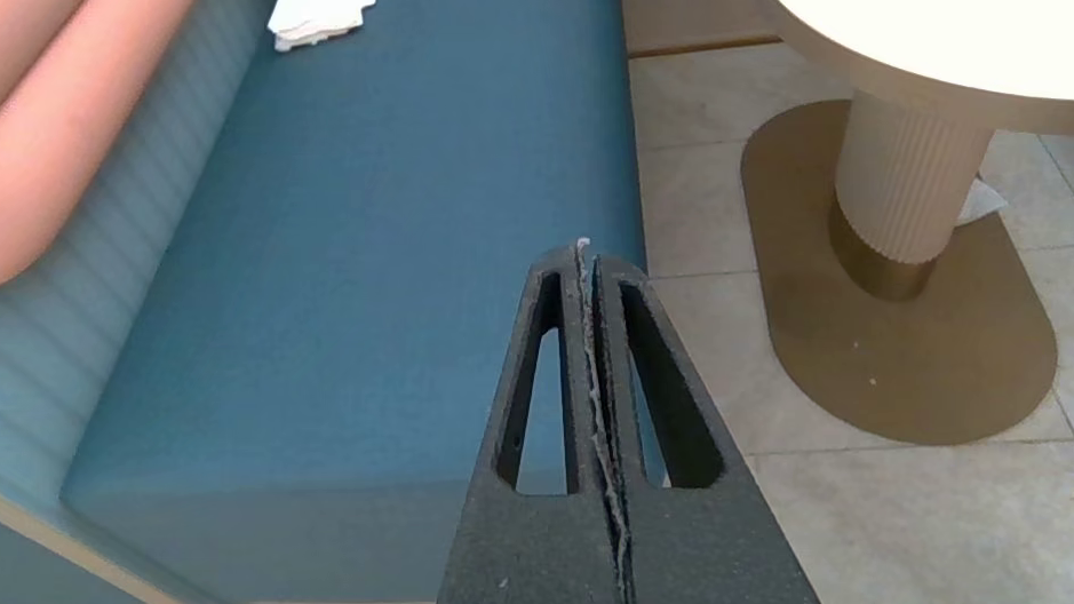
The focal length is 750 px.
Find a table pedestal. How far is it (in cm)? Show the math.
Pixel: (905, 315)
Endpoints: (766, 310), (1008, 237)
Span in pixels = sqrt((1008 - 766)^2 + (310 - 237)^2) = 253 px
Physical span ≈ 40.0 cm
Distance from the camera = focal length * physical span / span in pixels = 750 * 40.0 / 253 = 118.6 cm
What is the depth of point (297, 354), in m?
0.723
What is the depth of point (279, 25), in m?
1.052
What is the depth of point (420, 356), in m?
0.693
